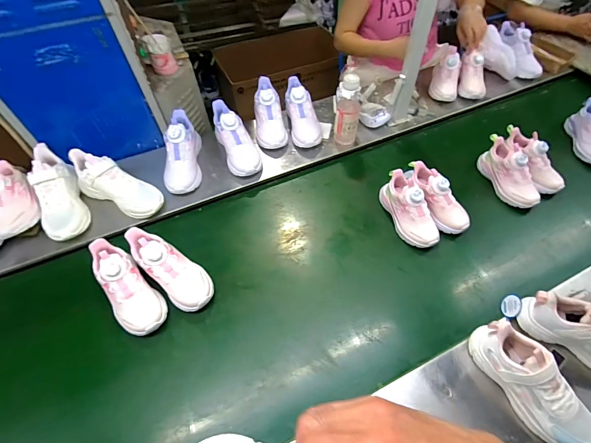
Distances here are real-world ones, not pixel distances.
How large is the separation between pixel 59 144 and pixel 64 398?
0.56m

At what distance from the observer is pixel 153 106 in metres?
0.89

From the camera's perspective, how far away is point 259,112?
0.94m

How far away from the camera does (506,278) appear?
74.6 centimetres

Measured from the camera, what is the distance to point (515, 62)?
109.9 centimetres

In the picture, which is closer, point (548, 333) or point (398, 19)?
point (548, 333)

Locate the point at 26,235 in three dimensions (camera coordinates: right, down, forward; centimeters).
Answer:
(-61.1, 3.1, 82.4)

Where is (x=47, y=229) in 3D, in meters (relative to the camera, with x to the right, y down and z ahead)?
(-0.536, 0.018, 0.779)

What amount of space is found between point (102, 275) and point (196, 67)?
1613mm

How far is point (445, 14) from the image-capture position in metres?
1.95

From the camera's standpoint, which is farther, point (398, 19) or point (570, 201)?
point (398, 19)

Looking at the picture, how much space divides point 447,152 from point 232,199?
2.077 ft

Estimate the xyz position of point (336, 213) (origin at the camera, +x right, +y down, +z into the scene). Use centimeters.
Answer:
(10.9, -2.0, 87.1)

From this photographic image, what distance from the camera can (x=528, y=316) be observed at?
2.048 feet

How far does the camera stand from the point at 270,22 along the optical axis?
1.94 meters

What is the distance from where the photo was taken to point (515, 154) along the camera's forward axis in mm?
832

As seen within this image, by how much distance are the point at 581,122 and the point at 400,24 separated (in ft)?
2.23

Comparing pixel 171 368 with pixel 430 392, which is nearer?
pixel 430 392

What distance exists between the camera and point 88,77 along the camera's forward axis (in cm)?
78.0

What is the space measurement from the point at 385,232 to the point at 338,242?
122mm

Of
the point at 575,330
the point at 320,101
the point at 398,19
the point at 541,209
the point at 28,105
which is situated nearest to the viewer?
the point at 575,330

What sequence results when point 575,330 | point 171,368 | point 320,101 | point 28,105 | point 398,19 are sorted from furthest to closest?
point 398,19, point 320,101, point 28,105, point 171,368, point 575,330

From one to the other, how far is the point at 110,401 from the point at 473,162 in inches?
40.42
